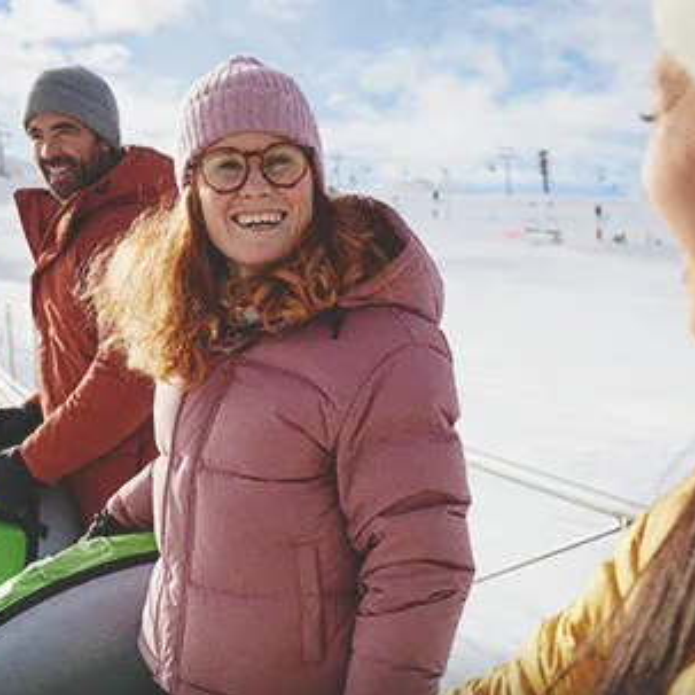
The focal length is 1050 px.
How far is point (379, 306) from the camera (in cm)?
135.7
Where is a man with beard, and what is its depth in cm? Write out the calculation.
Position in the image: (69, 333)
Endpoints: (83, 521), (88, 72)
Size in pixels = √((88 − 83)² + (521 − 72)²) = 449 px
True size ≈ 88.5 cm
Distance from the camera = focal length × true size / size in pixels = 1050 × 88.5 / 449 = 207.0 cm
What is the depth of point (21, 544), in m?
2.068
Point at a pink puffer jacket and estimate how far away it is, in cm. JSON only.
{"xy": [313, 510], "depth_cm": 134.3}
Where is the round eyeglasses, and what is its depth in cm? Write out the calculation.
Position in the image: (267, 161)
Endpoints: (200, 170), (308, 161)
Size in pixels = √((308 − 200)² + (170 − 161)²) = 108 px
True size ≈ 14.7 cm
Distance from the camera = focal length × true size / size in pixels = 1050 × 14.7 / 108 = 142.9 cm
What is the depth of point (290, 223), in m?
1.419
